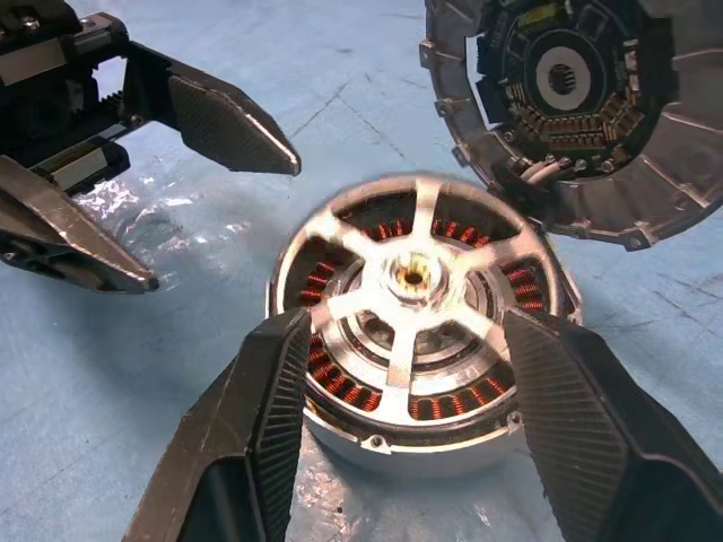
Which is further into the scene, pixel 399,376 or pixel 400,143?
Pixel 400,143.
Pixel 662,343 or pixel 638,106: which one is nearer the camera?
Pixel 638,106.
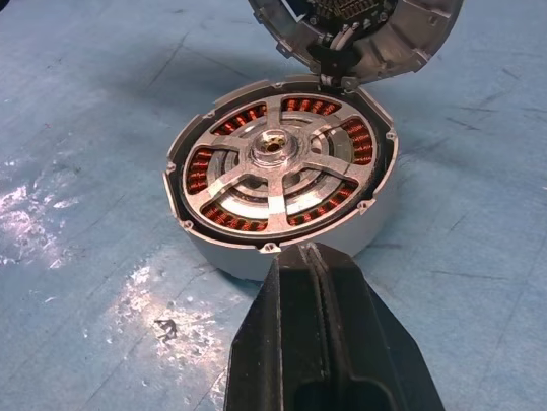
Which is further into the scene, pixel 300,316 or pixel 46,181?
Pixel 46,181.
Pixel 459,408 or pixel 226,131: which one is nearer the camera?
Pixel 459,408.
